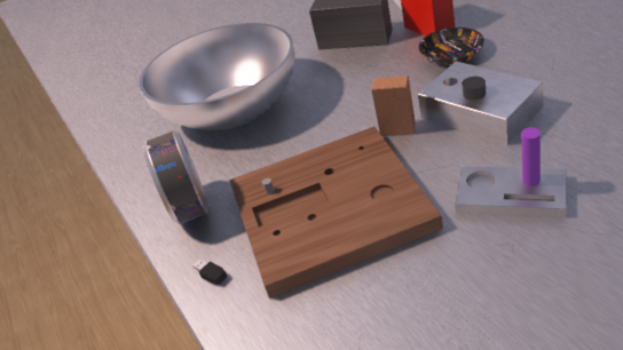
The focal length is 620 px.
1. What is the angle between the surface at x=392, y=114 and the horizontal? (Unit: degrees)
90
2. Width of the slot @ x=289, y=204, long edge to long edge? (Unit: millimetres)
29
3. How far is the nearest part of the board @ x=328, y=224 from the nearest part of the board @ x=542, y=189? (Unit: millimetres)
18
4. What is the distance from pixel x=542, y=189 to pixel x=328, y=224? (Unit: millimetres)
186
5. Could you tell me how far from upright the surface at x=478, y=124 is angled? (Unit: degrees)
0
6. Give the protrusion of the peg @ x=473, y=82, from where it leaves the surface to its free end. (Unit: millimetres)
13
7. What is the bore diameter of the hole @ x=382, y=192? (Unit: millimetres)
22
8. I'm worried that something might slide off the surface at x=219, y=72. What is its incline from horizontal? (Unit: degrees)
44
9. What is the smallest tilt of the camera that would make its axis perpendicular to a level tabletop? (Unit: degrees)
52
